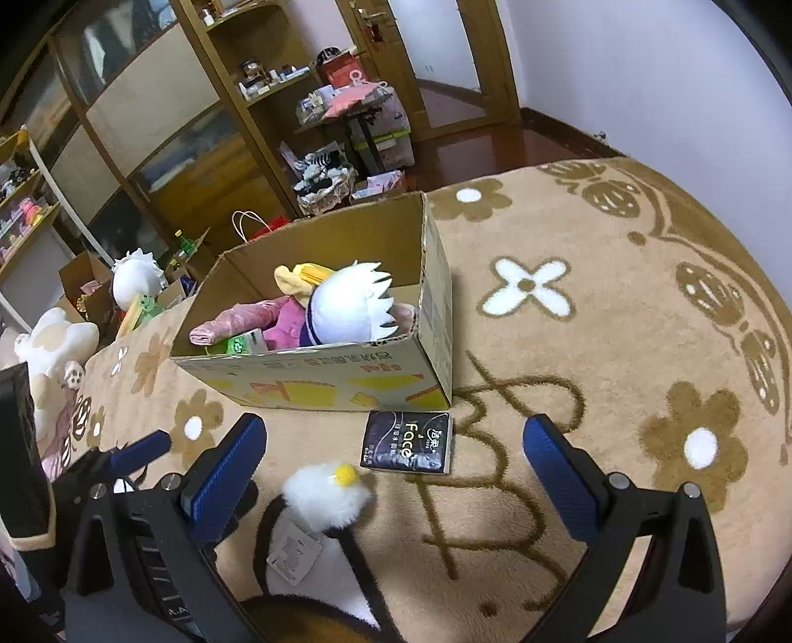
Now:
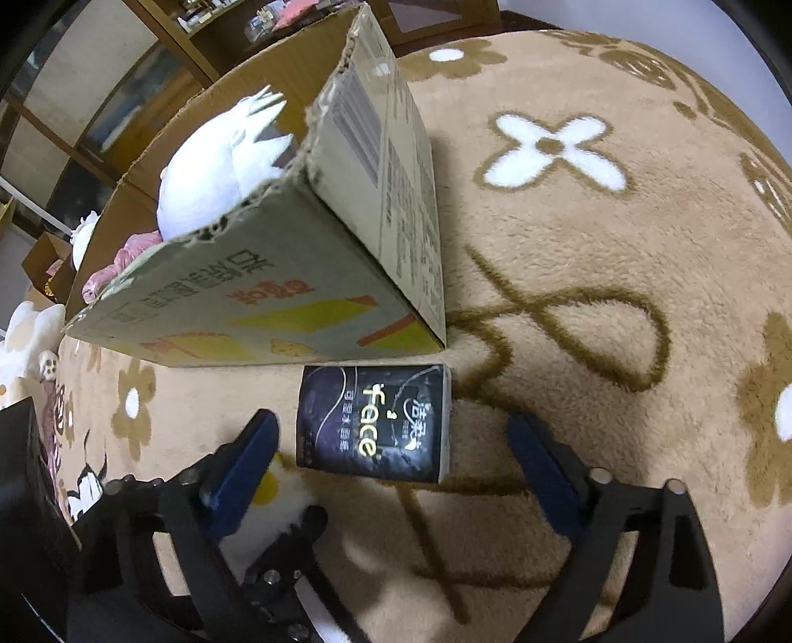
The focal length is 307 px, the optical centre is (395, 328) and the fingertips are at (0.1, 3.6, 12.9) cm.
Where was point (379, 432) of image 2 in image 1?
[413, 445]
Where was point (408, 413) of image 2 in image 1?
[430, 436]
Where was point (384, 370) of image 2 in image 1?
[416, 414]
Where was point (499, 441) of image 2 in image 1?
[477, 457]
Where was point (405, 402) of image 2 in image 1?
[428, 430]
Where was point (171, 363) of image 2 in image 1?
[252, 402]
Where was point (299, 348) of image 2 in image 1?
[370, 400]
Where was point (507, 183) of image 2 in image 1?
[495, 312]
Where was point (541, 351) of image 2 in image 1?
[503, 409]
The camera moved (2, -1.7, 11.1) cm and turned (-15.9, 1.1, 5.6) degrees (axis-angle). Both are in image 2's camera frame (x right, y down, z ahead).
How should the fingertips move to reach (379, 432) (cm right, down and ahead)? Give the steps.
In image 1: (413, 445)
Lens distortion: too large to triangulate
Depth ≈ 11.1 cm
Right of the camera = (x − centre x) × depth / focal length = (379 − 395) × 11.1 / 307 = -0.6 cm
Down from the camera = (y − centre y) × depth / focal length = (432 − 328) × 11.1 / 307 = 3.8 cm
Offset = (right, down, depth) − fingertips = (-0.6, 3.8, 11.1) − (0.1, 3.6, 12.9) = (-0.7, 0.2, -1.8) cm
Between the fingers? yes
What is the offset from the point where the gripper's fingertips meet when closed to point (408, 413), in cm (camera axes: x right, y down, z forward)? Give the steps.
In image 1: (430, 436)
Lens distortion: too large to triangulate
Depth ≈ 11.1 cm
Right of the camera = (x − centre x) × depth / focal length = (408 − 395) × 11.1 / 307 = 0.5 cm
Down from the camera = (y − centre y) × depth / focal length = (413 − 328) × 11.1 / 307 = 3.1 cm
Offset = (right, down, depth) − fingertips = (0.5, 3.1, 11.1) − (0.1, 3.6, 12.9) = (0.4, -0.5, -1.8) cm
Between the fingers? yes
